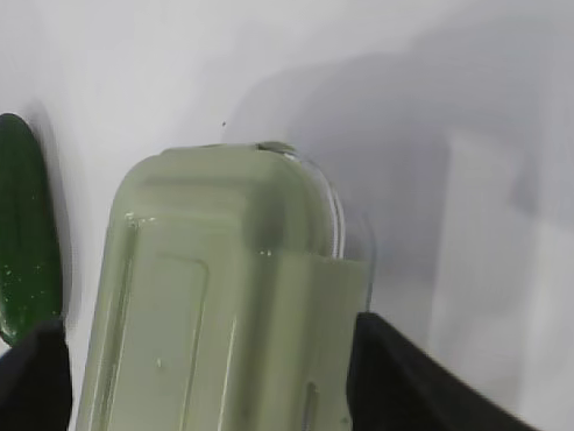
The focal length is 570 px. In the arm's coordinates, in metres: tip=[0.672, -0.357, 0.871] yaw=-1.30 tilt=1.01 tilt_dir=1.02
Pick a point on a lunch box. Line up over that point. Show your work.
Lunch box: at (220, 348)
Where the gripper would land: (320, 357)
Error right in the picture ≈ -0.024 m
Error up in the picture ≈ 0.003 m
Picture right, in the arm's axes = (cos(yaw), sin(yaw)) = (cos(-1.30), sin(-1.30)) = (0.267, -0.964)
Picture up, in the arm's axes = (-sin(yaw), cos(yaw)) = (0.964, 0.267)
Move = error right × picture right + error up × picture up = -0.024 × (0.267, -0.964) + 0.003 × (0.964, 0.267) = (-0.004, 0.024) m
Goal = tip + move = (0.672, -0.357) + (-0.004, 0.024) = (0.668, -0.333) m
Distance to move = √((-0.004)² + 0.024²) = 0.024 m
Lined up before the move (within 0.02 m)? 0.024 ≥ 0.02, so no
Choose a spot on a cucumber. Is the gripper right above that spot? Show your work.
Cucumber: at (20, 244)
Where the gripper would land: (320, 357)
Error right in the picture ≈ -0.232 m
Error up in the picture ≈ 0.075 m
Picture right, in the arm's axes = (cos(yaw), sin(yaw)) = (cos(-1.30), sin(-1.30)) = (0.267, -0.964)
Picture up, in the arm's axes = (-sin(yaw), cos(yaw)) = (0.964, 0.267)
Move = error right × picture right + error up × picture up = -0.232 × (0.267, -0.964) + 0.075 × (0.964, 0.267) = (0.010, 0.244) m
Goal = tip + move = (0.672, -0.357) + (0.010, 0.244) = (0.682, -0.113) m
Distance to move = √(0.010² + 0.244²) = 0.244 m
Lined up (within 0.02 m)? 0.244 ≥ 0.02, so no
